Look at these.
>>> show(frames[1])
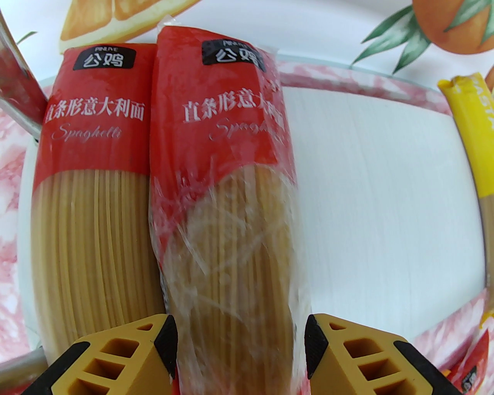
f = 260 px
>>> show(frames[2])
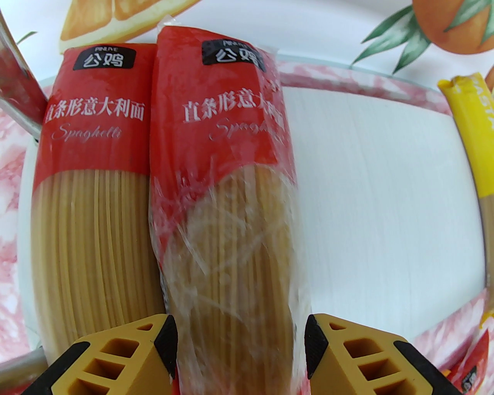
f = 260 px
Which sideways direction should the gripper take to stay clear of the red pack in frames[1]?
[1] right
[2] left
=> [1]
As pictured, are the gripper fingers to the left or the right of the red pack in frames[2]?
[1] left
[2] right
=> [2]
